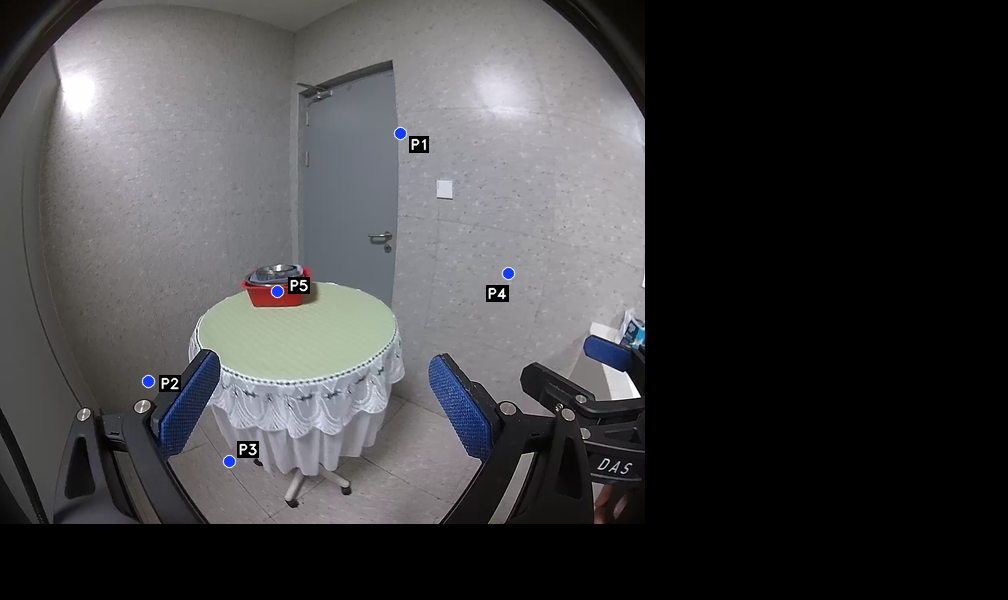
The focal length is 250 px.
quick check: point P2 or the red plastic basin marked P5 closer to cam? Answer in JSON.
{"value": "red plastic basin marked P5"}
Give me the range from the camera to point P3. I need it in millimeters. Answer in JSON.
{"value_mm": 1113}
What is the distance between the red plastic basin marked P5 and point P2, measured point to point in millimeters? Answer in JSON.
{"value_mm": 1427}
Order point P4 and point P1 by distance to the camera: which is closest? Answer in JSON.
{"value": "point P4"}
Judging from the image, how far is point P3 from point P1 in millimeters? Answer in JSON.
{"value_mm": 2171}
